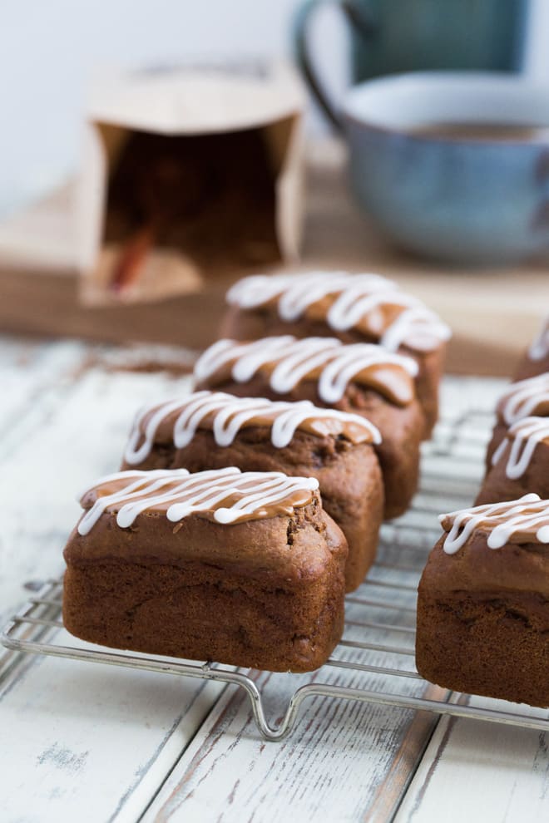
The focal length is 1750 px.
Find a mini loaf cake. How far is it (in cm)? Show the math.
Pixel: (208, 567)
Edges: (66, 552), (343, 582)
Apparent size = √((343 − 66)² + (582 − 552)²) = 279 px
Actual size ≈ 8.4 cm
Distance from the camera = focal length × actual size ÷ apparent size = 1750 × 8.4 ÷ 279 = 52.7 cm
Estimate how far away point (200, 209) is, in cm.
86.7
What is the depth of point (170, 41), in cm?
109.1
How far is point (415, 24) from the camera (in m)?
0.880
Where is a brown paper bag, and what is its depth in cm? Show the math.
Pixel: (189, 179)
Edges: (81, 293), (290, 67)
Apparent size = √((290 − 81)² + (293 − 67)²) = 308 px
Actual size ≈ 14.8 cm
Distance from the camera = focal length × actual size ÷ apparent size = 1750 × 14.8 ÷ 308 = 84.1 cm
